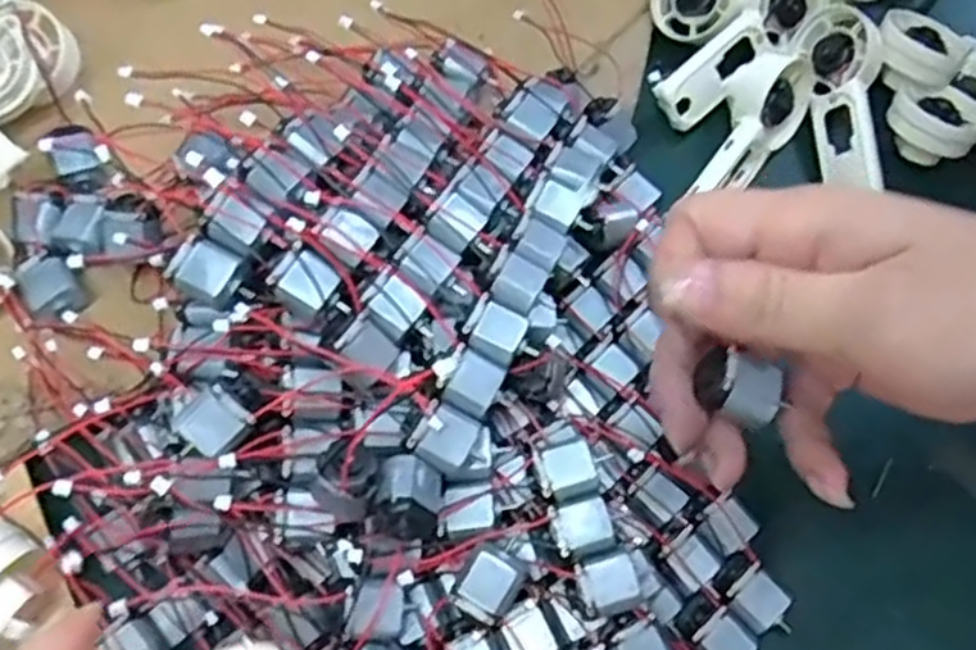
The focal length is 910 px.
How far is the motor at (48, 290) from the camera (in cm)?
33.8
